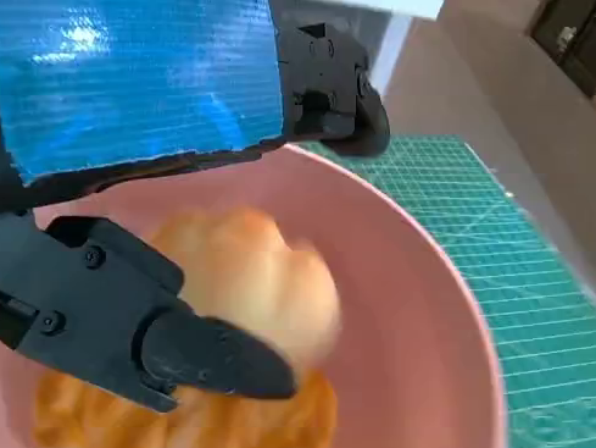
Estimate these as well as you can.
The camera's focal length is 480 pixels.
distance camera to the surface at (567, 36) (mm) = 2647
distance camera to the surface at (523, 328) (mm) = 304
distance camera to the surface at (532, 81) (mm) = 2497
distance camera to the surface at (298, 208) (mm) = 239
